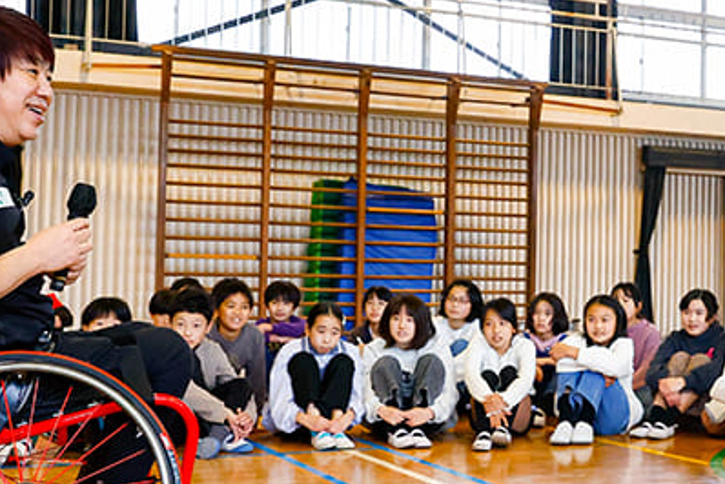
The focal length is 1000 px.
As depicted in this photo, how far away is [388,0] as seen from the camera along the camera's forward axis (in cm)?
888

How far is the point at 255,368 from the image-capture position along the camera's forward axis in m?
4.92

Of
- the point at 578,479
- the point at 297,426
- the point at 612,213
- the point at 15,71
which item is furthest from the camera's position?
the point at 612,213

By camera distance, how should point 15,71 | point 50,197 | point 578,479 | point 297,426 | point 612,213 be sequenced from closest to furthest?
point 15,71
point 578,479
point 297,426
point 50,197
point 612,213

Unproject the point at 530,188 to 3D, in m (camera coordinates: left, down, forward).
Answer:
(-1.40, -0.45, 8.23)

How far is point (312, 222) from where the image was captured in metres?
7.98

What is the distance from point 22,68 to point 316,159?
576 cm

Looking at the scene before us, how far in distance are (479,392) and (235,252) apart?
369 cm

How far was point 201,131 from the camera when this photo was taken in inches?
312

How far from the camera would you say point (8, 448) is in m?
1.80

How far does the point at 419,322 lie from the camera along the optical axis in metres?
4.68

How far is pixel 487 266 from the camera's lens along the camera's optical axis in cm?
855

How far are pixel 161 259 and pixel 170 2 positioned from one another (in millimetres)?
2170

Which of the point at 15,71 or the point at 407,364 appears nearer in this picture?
the point at 15,71

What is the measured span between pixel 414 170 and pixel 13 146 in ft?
21.7

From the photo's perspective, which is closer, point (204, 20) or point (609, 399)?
point (609, 399)

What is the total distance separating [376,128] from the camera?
8394 millimetres

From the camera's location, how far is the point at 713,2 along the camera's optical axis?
10226mm

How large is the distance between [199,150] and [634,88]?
4.37 m

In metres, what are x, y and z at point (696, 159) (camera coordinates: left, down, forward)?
(-3.17, -0.79, 9.29)

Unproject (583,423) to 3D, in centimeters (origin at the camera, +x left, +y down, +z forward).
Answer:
(-106, 87, 472)

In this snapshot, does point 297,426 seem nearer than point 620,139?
Yes

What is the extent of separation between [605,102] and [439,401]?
4521 mm
